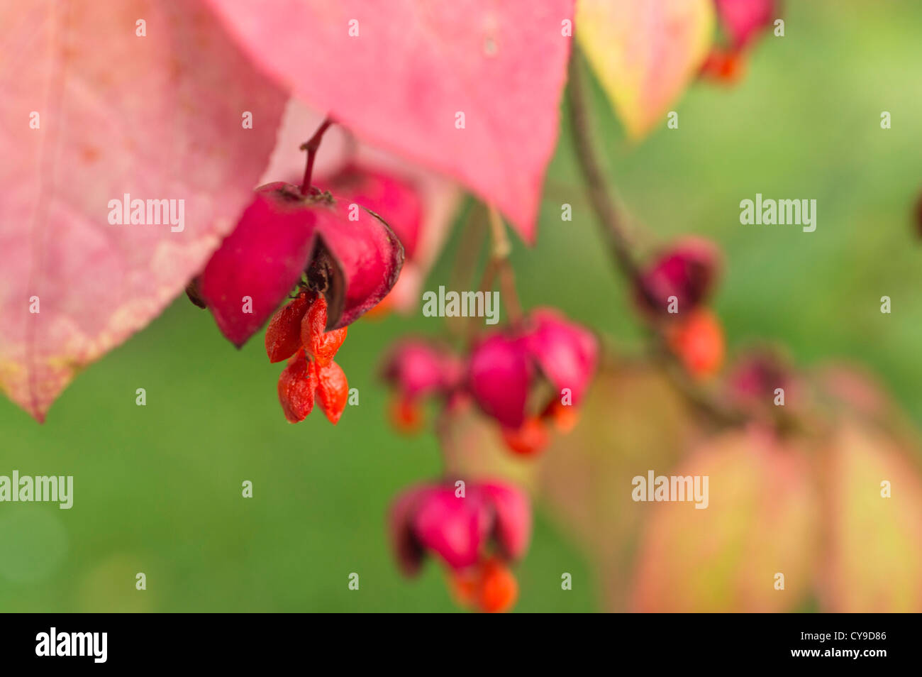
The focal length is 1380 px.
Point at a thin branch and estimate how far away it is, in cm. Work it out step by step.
Pixel: (623, 242)
Edges: (572, 51), (716, 421)
Apparent span = sqrt((716 - 572)^2 + (421 - 51)^2) = 397 px
True span ≈ 5.1 cm
Distance from the camera = focal length * true span / apparent span = 1380 * 5.1 / 397 = 17.7 cm
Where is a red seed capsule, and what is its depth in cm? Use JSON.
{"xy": [297, 387], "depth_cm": 11.4}
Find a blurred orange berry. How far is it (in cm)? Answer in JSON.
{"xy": [485, 587], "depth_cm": 17.0}
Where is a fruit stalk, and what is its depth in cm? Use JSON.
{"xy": [313, 154], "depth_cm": 11.8}
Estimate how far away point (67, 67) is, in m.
0.11
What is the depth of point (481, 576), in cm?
17.1
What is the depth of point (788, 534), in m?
0.19
